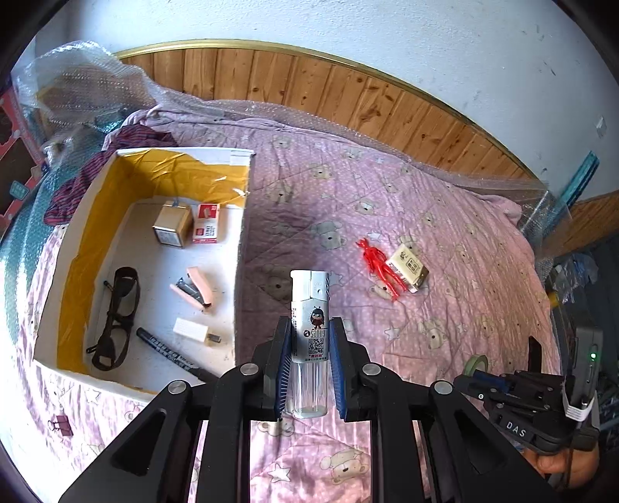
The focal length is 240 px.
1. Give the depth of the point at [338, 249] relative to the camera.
15.6 inches
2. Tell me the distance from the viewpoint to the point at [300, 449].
8.8 inches
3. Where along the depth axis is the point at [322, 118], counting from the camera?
21.2 inches
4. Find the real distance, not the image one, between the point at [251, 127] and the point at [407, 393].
24.7 inches
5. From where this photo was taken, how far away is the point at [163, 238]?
11.7 inches
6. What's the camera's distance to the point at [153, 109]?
16.7 inches
